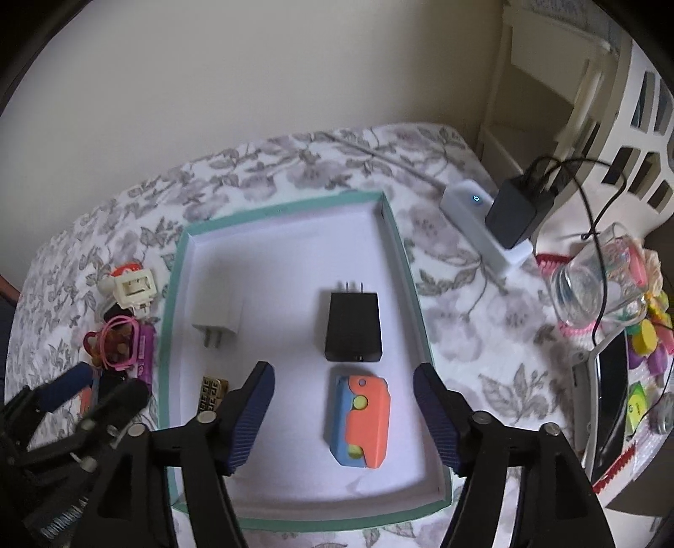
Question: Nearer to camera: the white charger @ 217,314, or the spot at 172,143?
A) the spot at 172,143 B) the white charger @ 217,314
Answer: B

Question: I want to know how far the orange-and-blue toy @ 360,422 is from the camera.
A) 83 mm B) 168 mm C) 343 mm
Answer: B

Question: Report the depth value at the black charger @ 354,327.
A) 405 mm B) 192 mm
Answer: B

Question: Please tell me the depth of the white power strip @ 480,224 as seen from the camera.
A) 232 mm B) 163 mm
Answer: A

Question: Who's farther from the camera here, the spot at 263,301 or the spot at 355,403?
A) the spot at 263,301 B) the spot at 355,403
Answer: A

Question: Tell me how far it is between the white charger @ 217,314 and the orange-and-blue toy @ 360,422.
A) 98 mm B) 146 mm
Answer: B

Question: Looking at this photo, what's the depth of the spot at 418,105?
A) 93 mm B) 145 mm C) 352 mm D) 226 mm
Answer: C

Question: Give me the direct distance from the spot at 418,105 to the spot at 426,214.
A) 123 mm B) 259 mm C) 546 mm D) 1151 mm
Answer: B

